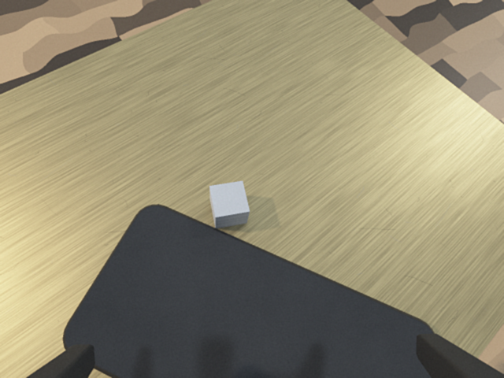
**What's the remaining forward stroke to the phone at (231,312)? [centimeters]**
about 5.3 centimeters

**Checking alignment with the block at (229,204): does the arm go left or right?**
left

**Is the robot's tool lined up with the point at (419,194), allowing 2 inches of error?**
no

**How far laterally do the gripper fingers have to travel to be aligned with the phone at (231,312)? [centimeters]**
1.0 centimeters to the left

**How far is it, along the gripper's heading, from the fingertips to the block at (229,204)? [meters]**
about 0.071 meters

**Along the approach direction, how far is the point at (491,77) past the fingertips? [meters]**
about 0.163 meters

